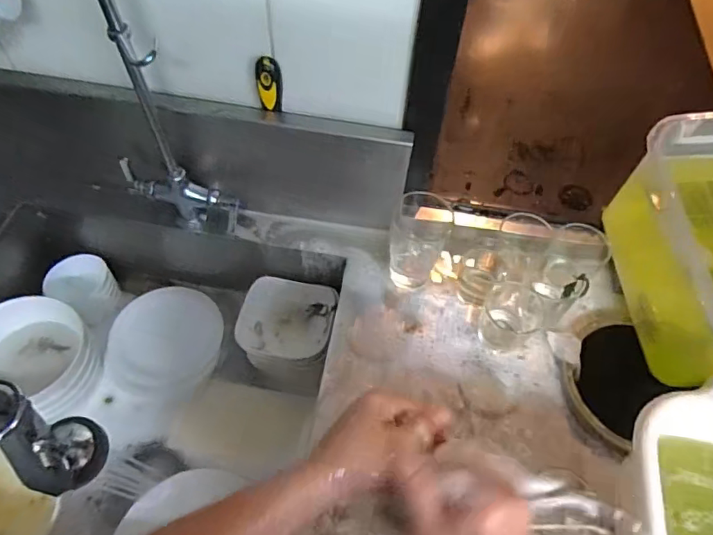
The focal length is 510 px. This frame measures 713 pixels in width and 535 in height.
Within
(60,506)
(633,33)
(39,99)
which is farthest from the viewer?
(633,33)

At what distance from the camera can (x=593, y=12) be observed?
1.191 metres

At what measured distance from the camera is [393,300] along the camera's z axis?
773 millimetres

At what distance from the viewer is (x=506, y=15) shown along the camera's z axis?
1402mm

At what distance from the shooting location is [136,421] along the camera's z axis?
0.825m

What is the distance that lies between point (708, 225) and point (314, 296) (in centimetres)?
60.5

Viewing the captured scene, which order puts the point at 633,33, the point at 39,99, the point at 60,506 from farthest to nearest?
the point at 633,33, the point at 39,99, the point at 60,506

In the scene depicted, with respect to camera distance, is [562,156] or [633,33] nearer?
[562,156]

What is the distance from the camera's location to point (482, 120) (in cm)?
94.5

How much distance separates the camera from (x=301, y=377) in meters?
0.886

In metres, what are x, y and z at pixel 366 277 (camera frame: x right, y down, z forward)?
(0.015, 0.015, 0.795)

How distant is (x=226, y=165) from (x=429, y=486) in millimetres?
590

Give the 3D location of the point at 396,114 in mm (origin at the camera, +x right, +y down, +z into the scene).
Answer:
(55, -208, 697)

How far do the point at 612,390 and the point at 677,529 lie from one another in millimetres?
382

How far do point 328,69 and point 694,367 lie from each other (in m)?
0.601

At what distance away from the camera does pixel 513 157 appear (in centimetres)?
87.7

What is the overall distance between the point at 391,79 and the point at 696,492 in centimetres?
58.9

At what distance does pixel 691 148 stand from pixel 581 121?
240 millimetres

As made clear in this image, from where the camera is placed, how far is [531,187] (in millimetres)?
843

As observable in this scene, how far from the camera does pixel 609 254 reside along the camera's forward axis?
30.07 inches

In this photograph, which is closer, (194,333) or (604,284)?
(604,284)

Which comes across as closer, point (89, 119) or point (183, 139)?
point (183, 139)

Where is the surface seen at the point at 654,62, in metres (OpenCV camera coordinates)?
(0.589, -0.405, 1.019)
